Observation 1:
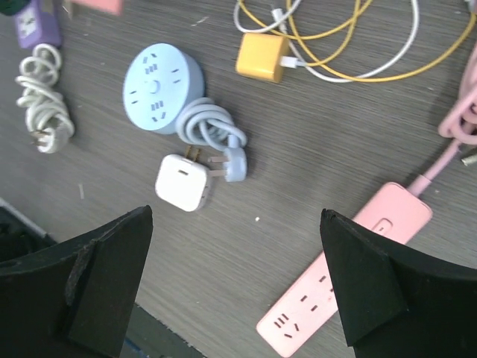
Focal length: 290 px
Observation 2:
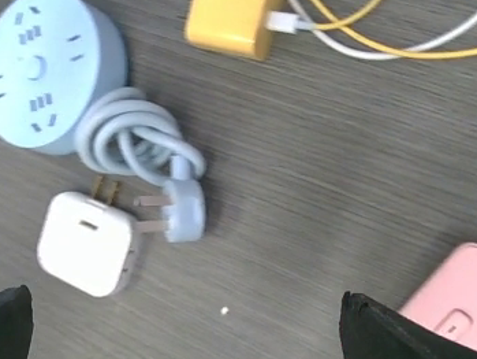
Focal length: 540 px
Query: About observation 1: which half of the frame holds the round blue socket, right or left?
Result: left
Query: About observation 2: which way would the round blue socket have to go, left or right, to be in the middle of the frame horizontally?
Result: right
